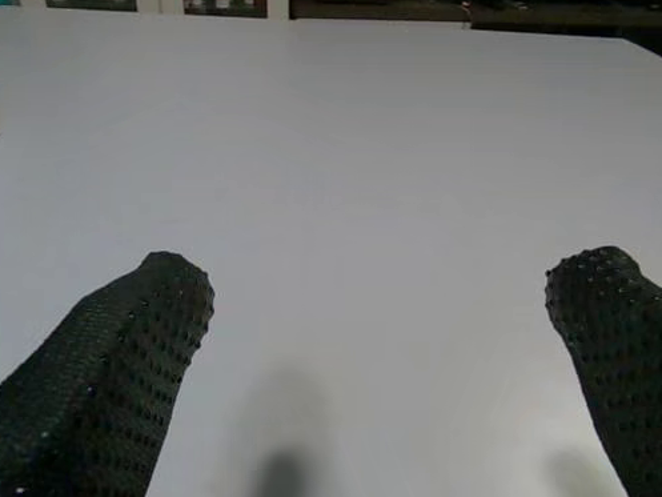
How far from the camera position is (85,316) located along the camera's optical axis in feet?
0.245

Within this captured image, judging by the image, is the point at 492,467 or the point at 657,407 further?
the point at 492,467

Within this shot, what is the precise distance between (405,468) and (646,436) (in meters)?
0.082

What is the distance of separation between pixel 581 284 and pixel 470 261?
13.3 cm

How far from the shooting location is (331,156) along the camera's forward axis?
1.022ft

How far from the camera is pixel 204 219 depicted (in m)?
0.249

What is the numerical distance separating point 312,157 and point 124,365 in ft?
0.819

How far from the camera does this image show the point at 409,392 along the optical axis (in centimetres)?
16.7

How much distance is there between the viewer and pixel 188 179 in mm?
283

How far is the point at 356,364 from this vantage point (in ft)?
0.579

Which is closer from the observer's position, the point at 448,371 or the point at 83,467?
the point at 83,467

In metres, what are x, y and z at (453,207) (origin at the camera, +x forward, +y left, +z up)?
(0.265, -0.060, 0.021)

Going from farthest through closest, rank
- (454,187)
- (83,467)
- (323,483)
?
(454,187) > (323,483) > (83,467)

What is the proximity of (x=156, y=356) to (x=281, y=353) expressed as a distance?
0.102 meters

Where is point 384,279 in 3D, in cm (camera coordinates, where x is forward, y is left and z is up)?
(21.4, -2.1, -1.2)

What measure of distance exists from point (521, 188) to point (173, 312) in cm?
23.9

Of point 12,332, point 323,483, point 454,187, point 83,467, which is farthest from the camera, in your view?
point 454,187

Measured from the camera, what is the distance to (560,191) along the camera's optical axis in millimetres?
285

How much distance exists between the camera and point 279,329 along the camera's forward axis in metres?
0.189

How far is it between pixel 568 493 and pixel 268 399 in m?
0.086

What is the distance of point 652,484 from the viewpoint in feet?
0.244

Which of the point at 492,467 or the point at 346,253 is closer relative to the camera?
the point at 492,467

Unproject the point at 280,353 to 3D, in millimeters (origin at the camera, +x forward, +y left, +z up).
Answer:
(180, 17, -35)
